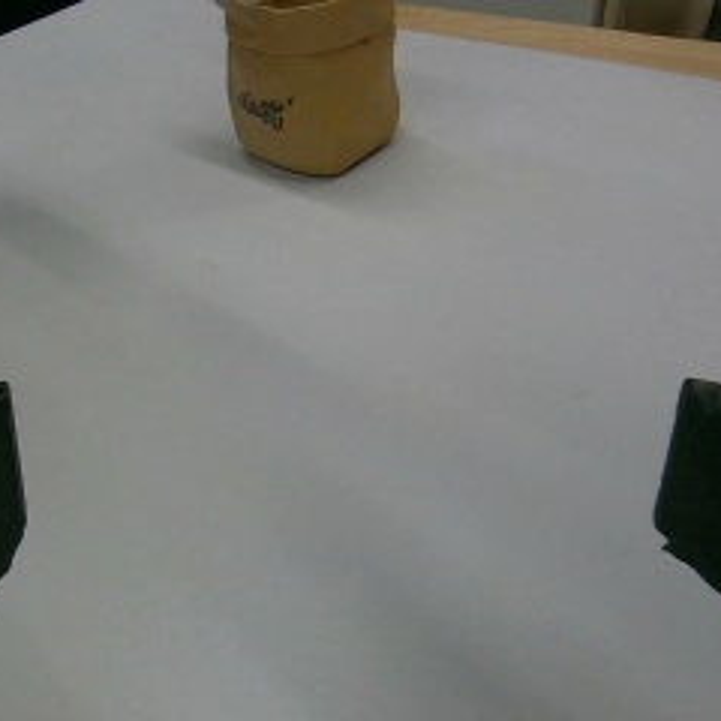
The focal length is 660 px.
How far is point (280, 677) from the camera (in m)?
0.15
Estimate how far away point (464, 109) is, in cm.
34.0
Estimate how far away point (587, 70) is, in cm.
35.1
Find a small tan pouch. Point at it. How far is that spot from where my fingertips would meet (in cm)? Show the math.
Where the fingertips would meet: pixel (329, 398), depth ≈ 11.2 cm
Small tan pouch: pixel (313, 88), depth ≈ 28.2 cm
Ahead = object depth - fingertip depth = 28.2 - 11.2 = 17.0 cm
Right of the fingertips ≈ 0.7 cm
Down from the fingertips ≈ -12.4 cm
Straight-line distance = √(ahead² + right² + down²) = √(17.0² + 0.7² + (-12.4)²) = 21.1 cm
